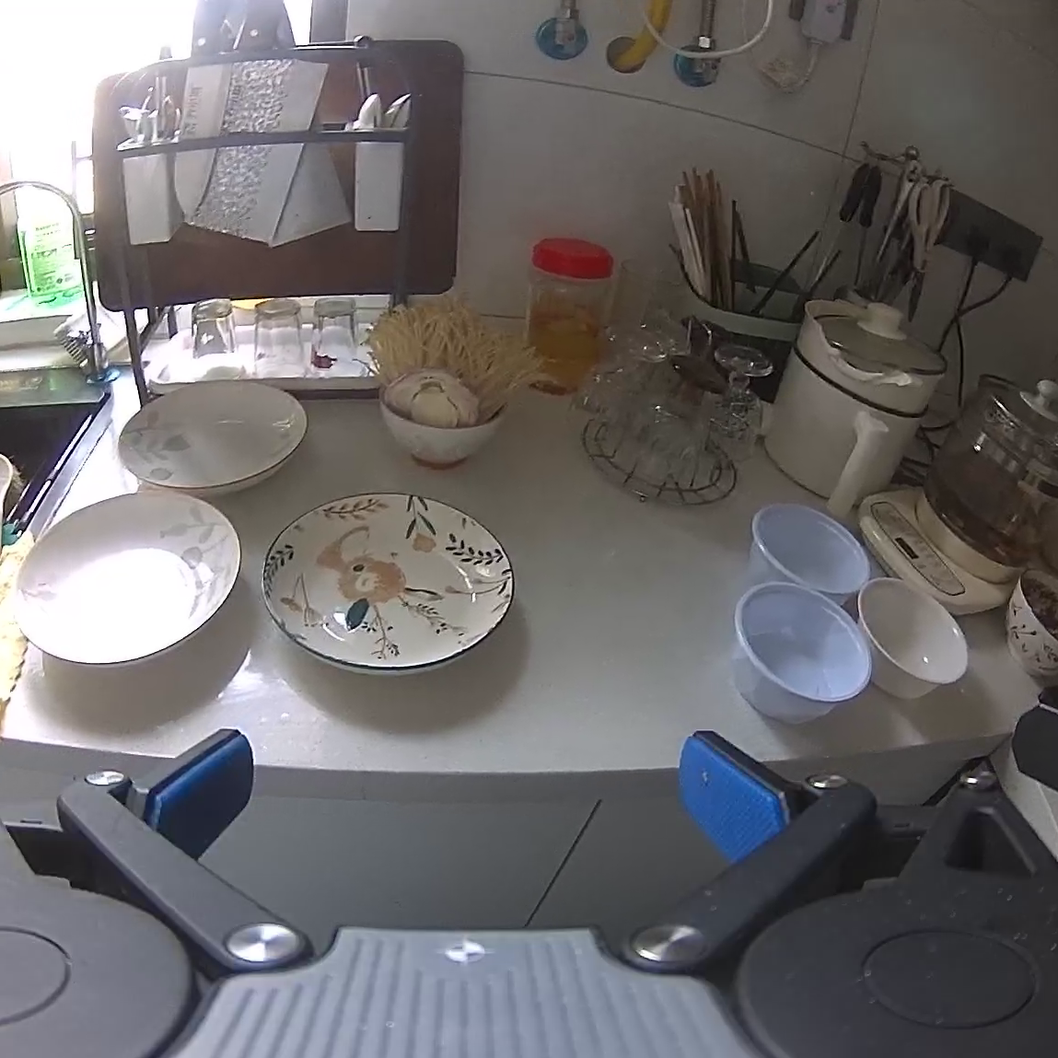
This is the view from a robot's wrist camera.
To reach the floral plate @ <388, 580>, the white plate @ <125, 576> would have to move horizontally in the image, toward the right.
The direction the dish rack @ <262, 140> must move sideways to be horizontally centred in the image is right.
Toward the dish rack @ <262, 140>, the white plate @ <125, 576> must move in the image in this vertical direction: up.
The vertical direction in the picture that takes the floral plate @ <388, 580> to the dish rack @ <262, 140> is up.
